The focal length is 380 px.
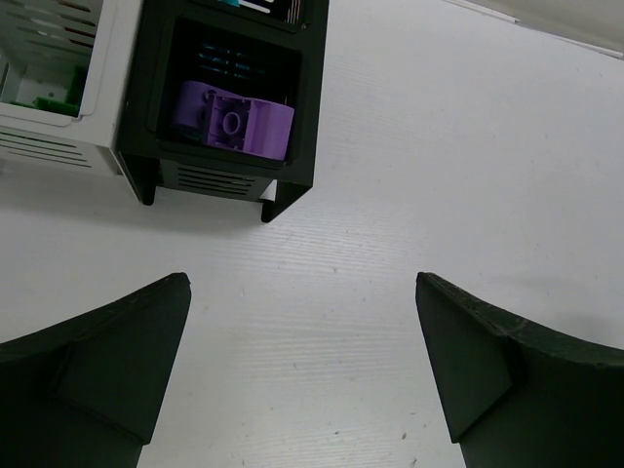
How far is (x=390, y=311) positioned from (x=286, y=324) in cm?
10.6

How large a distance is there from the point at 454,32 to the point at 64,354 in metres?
0.52

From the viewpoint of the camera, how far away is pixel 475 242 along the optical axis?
0.42 meters

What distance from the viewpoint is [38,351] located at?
0.08m

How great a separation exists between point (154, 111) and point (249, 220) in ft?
0.50

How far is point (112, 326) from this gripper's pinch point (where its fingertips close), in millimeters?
70

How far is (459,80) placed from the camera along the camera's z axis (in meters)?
0.45

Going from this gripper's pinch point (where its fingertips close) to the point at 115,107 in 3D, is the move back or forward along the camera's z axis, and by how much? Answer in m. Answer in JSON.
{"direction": "forward", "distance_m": 0.047}

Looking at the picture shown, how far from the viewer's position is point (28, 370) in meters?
0.07

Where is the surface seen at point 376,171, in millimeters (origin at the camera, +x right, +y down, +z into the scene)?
(64, -70, 393)

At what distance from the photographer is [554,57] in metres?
0.51

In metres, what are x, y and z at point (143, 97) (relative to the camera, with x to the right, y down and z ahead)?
(-0.092, -0.077, 0.204)

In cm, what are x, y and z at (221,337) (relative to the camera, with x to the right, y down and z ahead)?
(-7.9, 8.3, 32.2)

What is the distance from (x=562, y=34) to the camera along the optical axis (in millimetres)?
537

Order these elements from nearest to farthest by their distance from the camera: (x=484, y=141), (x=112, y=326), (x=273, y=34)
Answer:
(x=112, y=326) < (x=273, y=34) < (x=484, y=141)

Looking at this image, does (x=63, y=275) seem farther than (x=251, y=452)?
No

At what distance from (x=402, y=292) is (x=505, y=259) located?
0.14 metres

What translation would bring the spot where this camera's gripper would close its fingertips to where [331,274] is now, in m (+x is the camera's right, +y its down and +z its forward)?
(0.022, 0.017, 0.213)

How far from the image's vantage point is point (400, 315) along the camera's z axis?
38.0cm

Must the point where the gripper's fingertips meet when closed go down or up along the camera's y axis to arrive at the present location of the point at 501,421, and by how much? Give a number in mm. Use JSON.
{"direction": "down", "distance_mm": 23}

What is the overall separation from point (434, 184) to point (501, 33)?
0.24 meters

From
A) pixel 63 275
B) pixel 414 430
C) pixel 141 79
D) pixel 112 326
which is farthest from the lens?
pixel 414 430

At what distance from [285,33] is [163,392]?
0.694 feet

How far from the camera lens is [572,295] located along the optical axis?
1.506ft

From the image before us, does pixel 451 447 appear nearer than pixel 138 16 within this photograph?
No

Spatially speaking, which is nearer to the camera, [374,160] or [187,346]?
[187,346]

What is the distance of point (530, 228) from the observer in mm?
451
